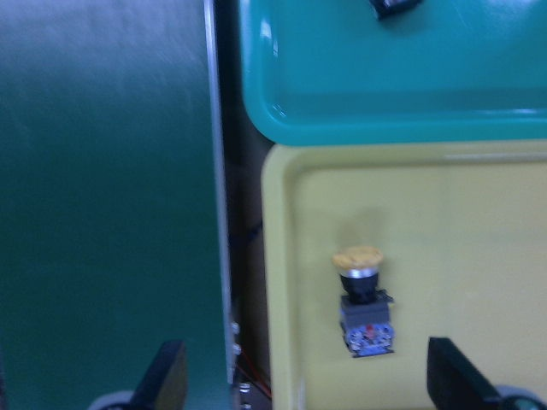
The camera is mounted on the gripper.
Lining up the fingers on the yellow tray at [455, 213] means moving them 5.1 inches right and 1.5 inches up.
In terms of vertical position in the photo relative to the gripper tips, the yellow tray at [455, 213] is further up.
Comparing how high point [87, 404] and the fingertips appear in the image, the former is lower.
